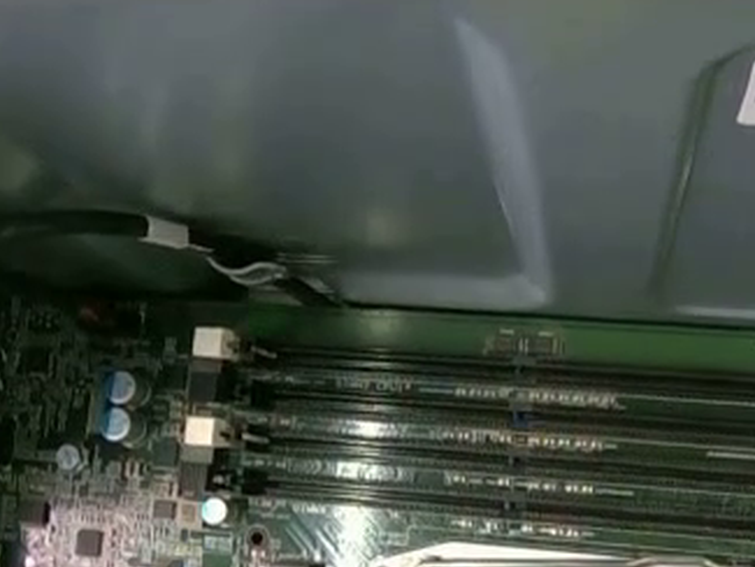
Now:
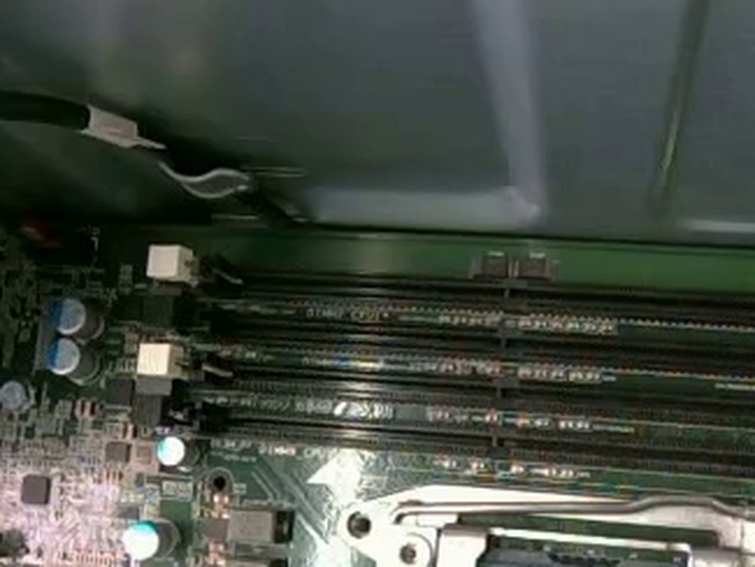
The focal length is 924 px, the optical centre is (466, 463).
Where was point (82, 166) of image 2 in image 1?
[136, 259]
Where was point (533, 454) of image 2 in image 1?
[541, 515]
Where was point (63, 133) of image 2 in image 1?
[126, 240]
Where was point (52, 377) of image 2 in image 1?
[104, 441]
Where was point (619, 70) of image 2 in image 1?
[617, 210]
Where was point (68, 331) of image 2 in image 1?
[119, 400]
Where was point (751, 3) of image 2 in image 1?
[728, 173]
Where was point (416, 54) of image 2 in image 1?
[441, 192]
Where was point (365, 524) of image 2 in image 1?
out of view
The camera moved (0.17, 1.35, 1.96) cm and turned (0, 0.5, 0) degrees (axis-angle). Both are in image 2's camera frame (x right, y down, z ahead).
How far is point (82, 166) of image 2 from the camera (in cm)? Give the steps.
In image 1: (136, 259)
Lens distortion: small
Corrected for the turn = (136, 259) rotated by (0, -0.5, 0) degrees = (127, 258)
Shift in y = 258 - 166 = 92 px
Pixels from centre = 258 - 463 = -205 px
Depth = (focal length * move down - pixels from centre * move ahead) / shift = (924 * 1.35 - (-205) * 1.96) / 92 = (1247.4 - (-401.8)) / 92 = 1649.2 / 92 = 17.9 cm
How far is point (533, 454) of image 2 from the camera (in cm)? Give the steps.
In image 1: (541, 515)
Lens distortion: small
Corrected for the turn = (541, 515) rotated by (0, -0.5, 0) degrees = (533, 515)
Shift in y = 515 - 454 = 61 px
Pixels from centre = 515 - 463 = 52 px
Depth = (focal length * move down - pixels from centre * move ahead) / shift = (924 * 1.35 - 52 * 1.96) / 61 = (1247.4 - 101.92) / 61 = 1145.48 / 61 = 18.8 cm
